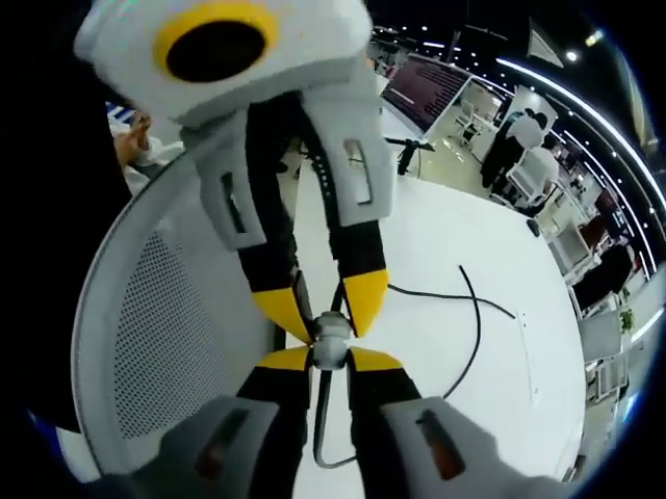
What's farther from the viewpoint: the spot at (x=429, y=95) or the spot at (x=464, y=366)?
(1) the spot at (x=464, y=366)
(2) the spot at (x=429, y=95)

2

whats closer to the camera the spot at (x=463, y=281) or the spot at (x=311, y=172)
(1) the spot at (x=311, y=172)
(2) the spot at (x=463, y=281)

2

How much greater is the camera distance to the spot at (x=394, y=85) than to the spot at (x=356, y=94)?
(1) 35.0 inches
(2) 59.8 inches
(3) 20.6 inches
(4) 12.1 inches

3

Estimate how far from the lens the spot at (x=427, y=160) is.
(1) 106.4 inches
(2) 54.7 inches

1

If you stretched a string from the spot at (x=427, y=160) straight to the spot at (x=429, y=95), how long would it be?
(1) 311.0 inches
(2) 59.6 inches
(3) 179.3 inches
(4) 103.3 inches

4

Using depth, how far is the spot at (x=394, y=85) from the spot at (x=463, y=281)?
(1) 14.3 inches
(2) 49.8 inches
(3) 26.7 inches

3

